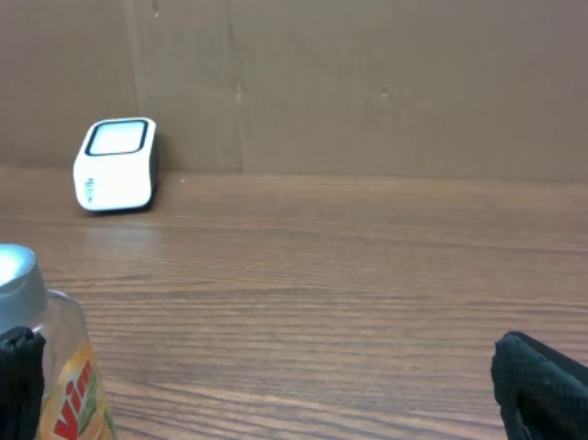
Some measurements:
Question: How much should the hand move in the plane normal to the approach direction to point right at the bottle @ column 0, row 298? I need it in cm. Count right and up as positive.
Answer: [-10.3, -3.6]

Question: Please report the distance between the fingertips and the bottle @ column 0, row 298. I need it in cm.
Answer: 12.5

